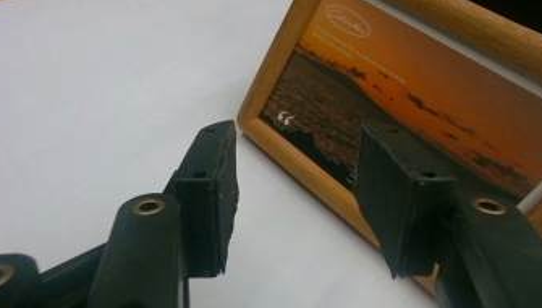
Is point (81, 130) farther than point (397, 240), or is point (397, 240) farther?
point (81, 130)

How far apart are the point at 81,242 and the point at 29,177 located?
0.178 ft

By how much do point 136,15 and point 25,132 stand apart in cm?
16.6

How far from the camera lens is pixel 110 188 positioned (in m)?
0.198

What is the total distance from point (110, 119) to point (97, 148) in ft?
0.087

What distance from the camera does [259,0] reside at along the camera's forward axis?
0.399 m

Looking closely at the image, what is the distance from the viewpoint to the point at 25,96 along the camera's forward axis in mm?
237

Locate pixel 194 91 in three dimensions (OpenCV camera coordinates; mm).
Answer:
(-58, -47, 270)

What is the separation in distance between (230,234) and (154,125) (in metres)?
0.161

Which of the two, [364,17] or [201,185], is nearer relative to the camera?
[201,185]

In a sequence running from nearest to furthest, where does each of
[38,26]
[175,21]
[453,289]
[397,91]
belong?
[453,289]
[397,91]
[38,26]
[175,21]

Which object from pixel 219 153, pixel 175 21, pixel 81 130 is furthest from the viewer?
pixel 175 21

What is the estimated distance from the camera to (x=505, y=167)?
161 millimetres

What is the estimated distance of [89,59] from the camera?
0.275 m

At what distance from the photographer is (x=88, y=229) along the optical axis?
7.06 inches

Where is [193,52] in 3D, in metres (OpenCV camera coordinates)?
(-0.066, -0.086, 0.304)

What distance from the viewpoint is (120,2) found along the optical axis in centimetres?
34.6

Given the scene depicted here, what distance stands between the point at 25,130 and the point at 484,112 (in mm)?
257

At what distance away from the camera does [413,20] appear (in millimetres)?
176

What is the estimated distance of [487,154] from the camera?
165mm

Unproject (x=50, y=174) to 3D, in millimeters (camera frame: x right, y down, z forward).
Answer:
(-124, 12, 198)

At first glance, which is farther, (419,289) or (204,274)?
(419,289)

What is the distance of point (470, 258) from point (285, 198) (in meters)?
0.153
